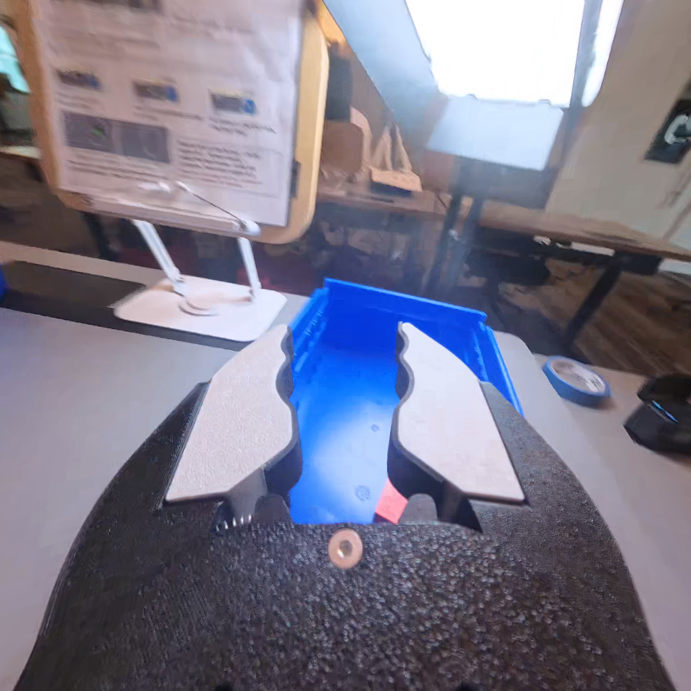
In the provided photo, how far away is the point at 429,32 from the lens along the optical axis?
0.354 m

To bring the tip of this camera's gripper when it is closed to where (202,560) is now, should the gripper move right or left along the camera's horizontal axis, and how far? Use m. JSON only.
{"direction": "left", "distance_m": 0.024}

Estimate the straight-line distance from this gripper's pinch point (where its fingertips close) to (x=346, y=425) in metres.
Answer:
0.208

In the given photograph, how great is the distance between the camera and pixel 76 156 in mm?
347

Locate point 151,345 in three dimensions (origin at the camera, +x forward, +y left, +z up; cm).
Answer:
(39.4, 26.4, 0.0)

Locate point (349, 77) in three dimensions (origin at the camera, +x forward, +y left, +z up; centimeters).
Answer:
(117.6, -1.8, 108.7)

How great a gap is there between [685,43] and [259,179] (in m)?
5.275

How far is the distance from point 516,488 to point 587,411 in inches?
20.56

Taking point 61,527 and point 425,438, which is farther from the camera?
point 61,527

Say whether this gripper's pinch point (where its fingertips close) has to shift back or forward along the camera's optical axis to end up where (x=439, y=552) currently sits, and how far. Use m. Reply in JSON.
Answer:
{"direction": "back", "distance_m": 0.095}

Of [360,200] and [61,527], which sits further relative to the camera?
[360,200]

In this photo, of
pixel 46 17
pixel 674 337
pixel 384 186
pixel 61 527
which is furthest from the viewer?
pixel 674 337

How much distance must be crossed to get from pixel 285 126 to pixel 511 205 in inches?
82.95

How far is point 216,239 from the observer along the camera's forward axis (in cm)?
250.3

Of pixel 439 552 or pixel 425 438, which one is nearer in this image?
pixel 439 552

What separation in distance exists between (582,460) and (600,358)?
2.200 metres

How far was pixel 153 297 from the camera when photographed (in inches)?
19.14

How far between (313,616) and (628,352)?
9.511 feet

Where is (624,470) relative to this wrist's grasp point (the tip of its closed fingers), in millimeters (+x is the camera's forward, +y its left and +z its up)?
(225, -356, -168)

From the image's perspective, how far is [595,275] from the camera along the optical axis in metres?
3.167

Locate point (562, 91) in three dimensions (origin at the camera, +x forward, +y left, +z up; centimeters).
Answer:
(35.2, -26.3, 30.8)

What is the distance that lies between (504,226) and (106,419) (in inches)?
66.04

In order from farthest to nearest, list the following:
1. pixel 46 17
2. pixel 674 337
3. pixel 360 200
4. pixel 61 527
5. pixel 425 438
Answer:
pixel 674 337 → pixel 360 200 → pixel 46 17 → pixel 61 527 → pixel 425 438

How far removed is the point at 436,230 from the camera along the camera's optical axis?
1867 mm

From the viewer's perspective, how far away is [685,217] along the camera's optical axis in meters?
3.715

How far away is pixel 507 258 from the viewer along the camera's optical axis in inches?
73.32

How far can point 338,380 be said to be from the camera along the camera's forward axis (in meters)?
0.384
